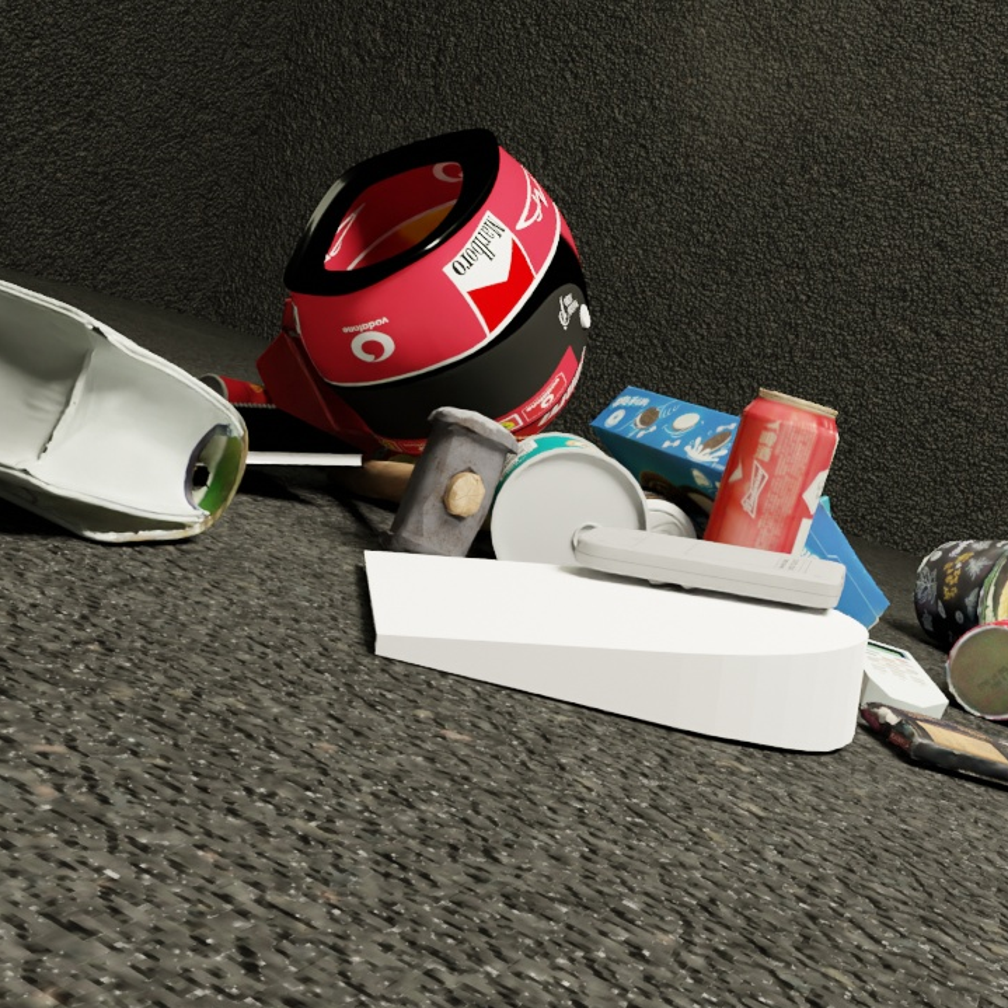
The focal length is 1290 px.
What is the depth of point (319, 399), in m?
1.10
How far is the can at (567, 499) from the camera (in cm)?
87.0
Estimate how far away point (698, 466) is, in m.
1.04
